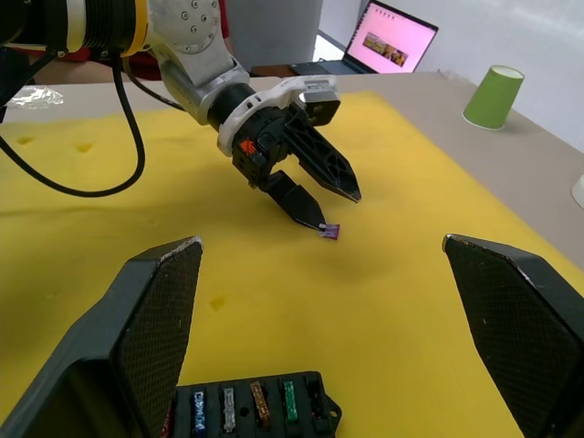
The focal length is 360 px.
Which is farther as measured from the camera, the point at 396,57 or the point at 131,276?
the point at 396,57

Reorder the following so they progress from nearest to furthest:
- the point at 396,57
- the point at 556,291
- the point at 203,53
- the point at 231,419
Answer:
the point at 556,291
the point at 231,419
the point at 203,53
the point at 396,57

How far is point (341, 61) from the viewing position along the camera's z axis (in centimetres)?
136.2

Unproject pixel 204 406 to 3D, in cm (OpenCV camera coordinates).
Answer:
(-4.4, 9.6, 18.7)

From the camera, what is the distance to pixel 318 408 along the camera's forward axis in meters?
0.19

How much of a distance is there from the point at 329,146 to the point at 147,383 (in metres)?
0.22

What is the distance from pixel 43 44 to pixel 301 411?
25.6 cm

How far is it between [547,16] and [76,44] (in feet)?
3.49

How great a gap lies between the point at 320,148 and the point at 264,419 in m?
0.18

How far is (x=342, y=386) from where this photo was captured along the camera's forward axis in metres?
0.22

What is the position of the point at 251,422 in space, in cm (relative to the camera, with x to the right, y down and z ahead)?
(-1.9, 10.2, 18.3)

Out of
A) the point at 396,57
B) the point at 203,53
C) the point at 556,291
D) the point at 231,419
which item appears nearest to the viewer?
the point at 556,291

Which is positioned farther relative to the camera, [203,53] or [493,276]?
[203,53]

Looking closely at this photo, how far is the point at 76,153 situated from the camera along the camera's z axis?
0.35 meters

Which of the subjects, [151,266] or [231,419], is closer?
[151,266]

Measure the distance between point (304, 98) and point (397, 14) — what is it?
109.7 centimetres

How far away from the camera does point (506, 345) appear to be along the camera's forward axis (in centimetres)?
7.5

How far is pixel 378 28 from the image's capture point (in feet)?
3.99

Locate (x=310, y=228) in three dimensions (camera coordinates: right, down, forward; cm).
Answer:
(1.8, 0.6, 31.9)

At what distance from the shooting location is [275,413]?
0.19m

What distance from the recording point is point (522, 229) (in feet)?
1.19

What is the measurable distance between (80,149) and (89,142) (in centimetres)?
1.3

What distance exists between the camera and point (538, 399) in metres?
0.07
